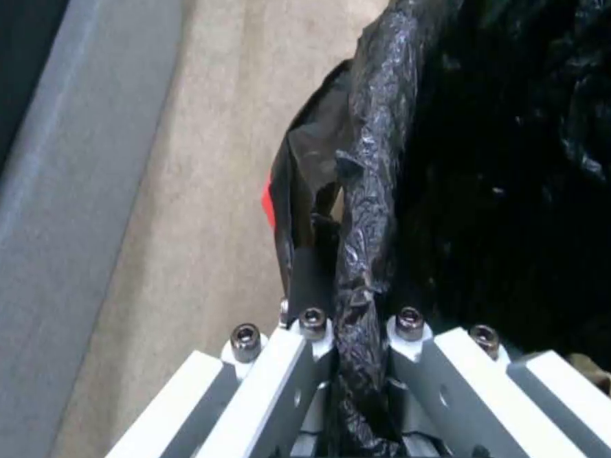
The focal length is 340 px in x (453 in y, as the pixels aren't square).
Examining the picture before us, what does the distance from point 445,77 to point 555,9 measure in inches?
2.30

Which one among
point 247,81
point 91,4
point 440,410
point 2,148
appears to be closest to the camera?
point 440,410

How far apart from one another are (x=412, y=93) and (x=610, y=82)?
0.128 metres

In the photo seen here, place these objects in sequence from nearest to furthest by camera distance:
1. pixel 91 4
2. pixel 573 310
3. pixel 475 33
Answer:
1. pixel 475 33
2. pixel 573 310
3. pixel 91 4

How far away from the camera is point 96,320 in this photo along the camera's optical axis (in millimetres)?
486

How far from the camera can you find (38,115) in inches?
14.86

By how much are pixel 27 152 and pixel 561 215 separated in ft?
1.591

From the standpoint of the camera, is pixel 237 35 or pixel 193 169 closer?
pixel 193 169

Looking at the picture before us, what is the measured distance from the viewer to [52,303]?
406mm

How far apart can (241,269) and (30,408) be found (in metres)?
0.271

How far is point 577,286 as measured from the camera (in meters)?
0.203

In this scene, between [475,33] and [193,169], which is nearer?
[475,33]

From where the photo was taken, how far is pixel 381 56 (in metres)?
0.119

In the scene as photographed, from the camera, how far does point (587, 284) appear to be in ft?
0.654

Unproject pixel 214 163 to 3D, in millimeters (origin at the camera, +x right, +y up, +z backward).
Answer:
(-149, 81, -558)

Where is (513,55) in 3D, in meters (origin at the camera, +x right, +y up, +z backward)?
(0.109, 0.068, -0.172)

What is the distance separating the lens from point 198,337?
0.458 metres

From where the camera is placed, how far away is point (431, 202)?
0.201 meters

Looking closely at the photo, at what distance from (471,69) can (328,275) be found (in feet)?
0.404

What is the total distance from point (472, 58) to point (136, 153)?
20.53 inches

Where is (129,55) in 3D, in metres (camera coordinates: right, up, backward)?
(-0.267, 0.197, -0.515)

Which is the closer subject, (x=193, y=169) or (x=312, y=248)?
(x=312, y=248)

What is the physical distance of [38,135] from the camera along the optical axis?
0.373 metres
